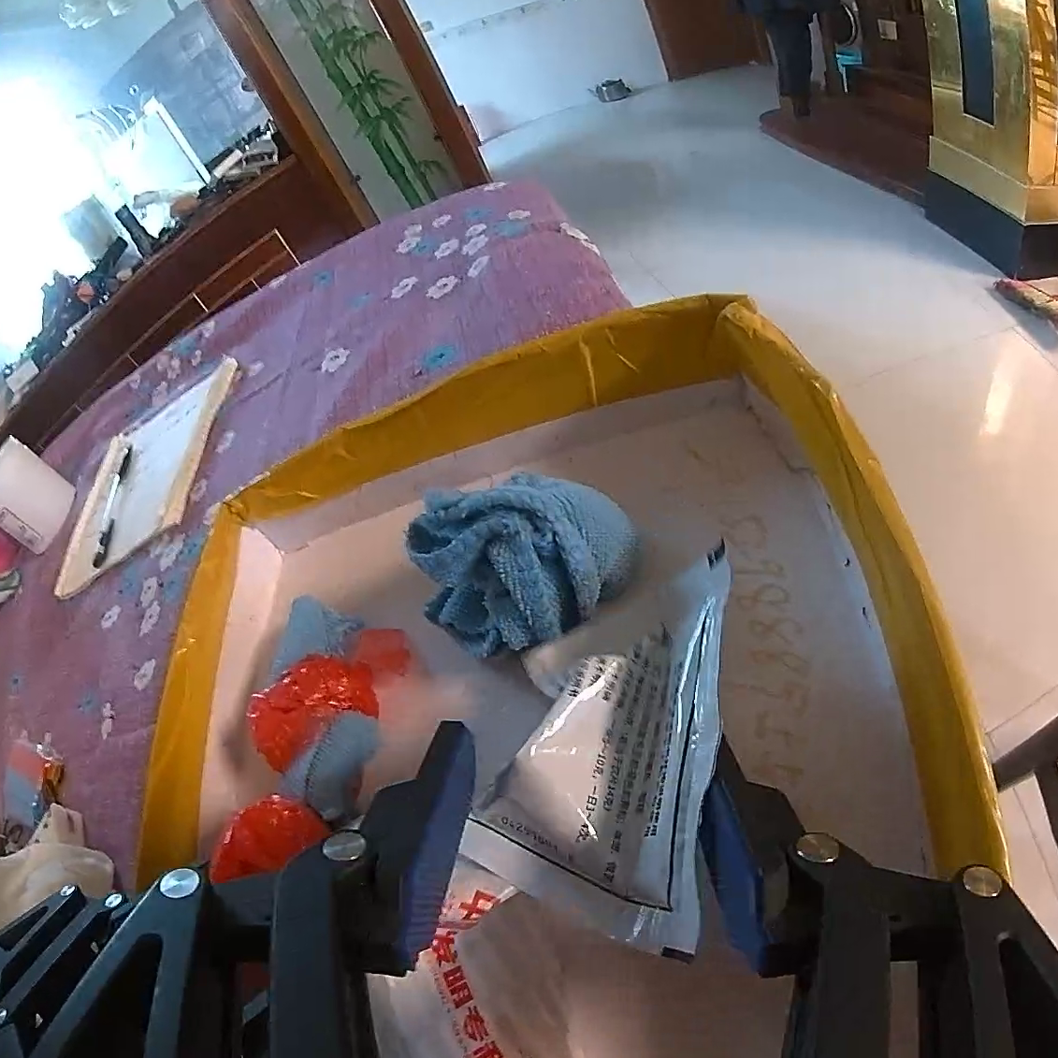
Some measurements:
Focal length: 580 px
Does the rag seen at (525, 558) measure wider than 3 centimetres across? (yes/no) yes
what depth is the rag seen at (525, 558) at 14.5 centimetres
